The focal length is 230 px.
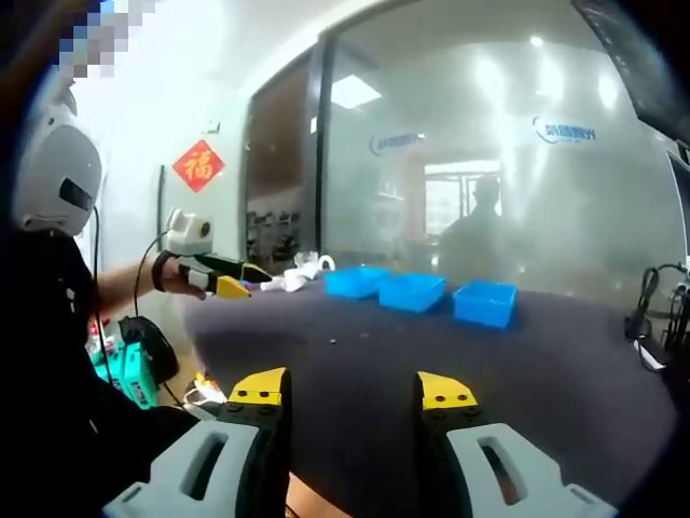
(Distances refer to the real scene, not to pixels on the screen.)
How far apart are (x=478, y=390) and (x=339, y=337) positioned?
223mm

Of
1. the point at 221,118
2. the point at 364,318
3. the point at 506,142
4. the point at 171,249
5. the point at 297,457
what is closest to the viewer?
the point at 297,457

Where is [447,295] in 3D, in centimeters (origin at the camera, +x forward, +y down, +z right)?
(56.8, 7.8, 24.0)

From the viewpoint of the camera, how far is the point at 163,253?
263mm

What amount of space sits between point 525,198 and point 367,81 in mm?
833

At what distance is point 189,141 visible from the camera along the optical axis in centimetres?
122.3

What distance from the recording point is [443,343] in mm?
312

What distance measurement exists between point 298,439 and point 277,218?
1483mm

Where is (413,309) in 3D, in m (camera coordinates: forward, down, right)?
(0.464, 0.091, 0.118)

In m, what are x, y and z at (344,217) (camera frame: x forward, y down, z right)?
(1.001, -0.215, -0.057)

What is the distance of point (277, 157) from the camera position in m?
1.378

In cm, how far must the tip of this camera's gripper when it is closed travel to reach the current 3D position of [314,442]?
10.3

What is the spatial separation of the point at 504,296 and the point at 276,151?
1557mm

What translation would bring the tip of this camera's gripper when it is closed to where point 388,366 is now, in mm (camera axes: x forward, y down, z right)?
(137, 70, 28)

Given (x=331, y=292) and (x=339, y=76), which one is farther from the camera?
(x=339, y=76)

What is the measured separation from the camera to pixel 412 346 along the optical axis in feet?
1.018

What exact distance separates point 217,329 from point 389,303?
36.0 centimetres

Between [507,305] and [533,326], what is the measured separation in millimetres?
76

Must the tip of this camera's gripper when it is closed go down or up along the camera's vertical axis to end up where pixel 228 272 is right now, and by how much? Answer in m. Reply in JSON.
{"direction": "up", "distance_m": 0.044}

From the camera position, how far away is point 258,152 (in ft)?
5.004

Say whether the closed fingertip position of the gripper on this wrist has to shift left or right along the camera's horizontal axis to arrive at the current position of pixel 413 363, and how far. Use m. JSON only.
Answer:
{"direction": "right", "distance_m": 0.060}

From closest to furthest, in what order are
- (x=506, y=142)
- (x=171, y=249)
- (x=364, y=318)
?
(x=171, y=249) → (x=364, y=318) → (x=506, y=142)

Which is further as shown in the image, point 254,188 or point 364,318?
point 254,188

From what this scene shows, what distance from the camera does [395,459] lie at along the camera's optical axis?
0.126 metres

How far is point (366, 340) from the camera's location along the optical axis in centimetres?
33.9

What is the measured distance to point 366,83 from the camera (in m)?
0.802

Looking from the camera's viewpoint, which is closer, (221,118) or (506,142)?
(506,142)
